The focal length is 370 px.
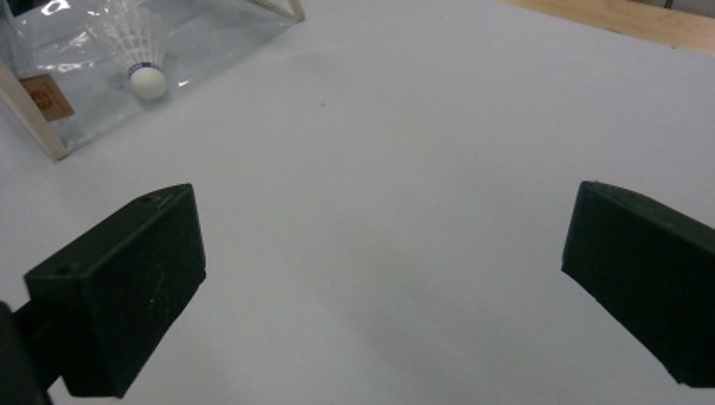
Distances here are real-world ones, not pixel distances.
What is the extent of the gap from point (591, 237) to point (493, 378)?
0.10 metres

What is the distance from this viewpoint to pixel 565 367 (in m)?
0.16

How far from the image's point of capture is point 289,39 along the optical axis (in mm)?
345

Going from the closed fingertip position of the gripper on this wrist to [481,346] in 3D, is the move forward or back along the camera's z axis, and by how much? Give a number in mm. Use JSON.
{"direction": "forward", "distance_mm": 56}

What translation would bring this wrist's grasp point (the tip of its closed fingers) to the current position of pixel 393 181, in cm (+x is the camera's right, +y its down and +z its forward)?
(1.4, -2.0, 11.9)

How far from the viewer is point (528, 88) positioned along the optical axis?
0.882 ft

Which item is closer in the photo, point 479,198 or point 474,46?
point 479,198

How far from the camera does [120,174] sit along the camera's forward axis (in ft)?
0.85

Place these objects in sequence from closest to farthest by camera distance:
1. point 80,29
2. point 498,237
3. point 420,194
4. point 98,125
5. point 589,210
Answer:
point 589,210
point 498,237
point 420,194
point 98,125
point 80,29

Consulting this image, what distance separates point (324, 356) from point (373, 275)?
0.154 ft

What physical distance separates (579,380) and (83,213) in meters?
0.30

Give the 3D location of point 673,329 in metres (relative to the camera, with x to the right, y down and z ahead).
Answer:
(0.059, 0.024, 0.067)

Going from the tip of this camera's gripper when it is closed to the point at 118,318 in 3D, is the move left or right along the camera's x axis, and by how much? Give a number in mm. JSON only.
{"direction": "left", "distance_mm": 49}

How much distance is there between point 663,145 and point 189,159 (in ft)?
1.02

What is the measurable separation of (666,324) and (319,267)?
0.509 ft

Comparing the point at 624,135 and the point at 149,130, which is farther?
the point at 149,130

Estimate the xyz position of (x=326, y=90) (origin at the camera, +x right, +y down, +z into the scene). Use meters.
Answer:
(-0.024, -0.089, 0.293)

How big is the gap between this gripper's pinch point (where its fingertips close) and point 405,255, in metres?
0.09

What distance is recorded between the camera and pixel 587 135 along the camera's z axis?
23.7 centimetres

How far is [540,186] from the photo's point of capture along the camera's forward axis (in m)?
0.22

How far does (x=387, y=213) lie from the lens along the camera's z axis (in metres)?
0.22

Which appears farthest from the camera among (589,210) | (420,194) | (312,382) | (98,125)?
(98,125)

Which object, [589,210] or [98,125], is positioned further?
[98,125]

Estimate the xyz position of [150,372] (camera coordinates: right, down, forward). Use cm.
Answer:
(-10.0, 8.2, 17.7)

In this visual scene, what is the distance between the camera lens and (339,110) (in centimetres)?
27.7

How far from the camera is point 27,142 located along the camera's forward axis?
293 millimetres

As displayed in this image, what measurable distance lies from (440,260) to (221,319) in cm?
11.9
